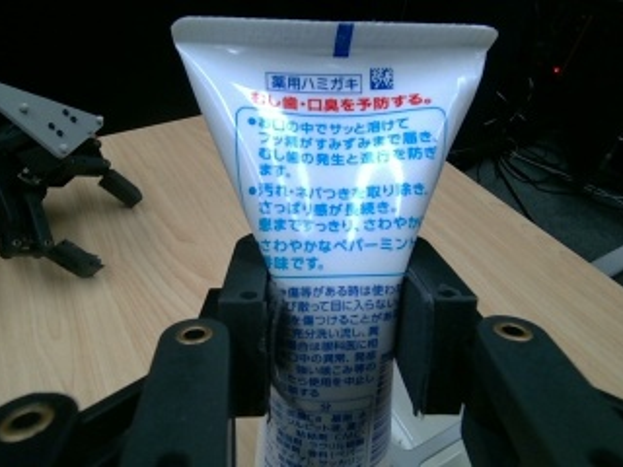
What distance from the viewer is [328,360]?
0.287 ft

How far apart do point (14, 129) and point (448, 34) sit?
0.33 metres

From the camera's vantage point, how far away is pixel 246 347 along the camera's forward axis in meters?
0.07

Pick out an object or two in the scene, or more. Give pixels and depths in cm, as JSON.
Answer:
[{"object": "toothpaste tube", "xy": [335, 183], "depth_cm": 8.0}]

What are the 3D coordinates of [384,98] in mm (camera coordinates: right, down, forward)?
(13, -25, 79)

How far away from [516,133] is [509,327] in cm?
199.4

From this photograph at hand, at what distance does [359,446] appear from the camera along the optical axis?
9.4cm

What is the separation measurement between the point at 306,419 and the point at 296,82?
6.9 centimetres

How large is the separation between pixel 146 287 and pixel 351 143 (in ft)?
1.05

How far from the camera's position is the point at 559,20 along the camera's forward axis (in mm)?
1664

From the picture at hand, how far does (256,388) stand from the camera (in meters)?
0.08

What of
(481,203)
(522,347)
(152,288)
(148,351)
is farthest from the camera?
(481,203)

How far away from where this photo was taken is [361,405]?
0.09 m

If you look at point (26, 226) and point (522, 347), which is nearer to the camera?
point (522, 347)

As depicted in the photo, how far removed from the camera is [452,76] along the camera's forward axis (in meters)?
0.08

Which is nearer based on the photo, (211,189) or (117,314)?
(117,314)

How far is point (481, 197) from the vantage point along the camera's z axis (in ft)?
1.67

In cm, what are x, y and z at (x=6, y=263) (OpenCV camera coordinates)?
(-26.6, 2.6, 35.6)
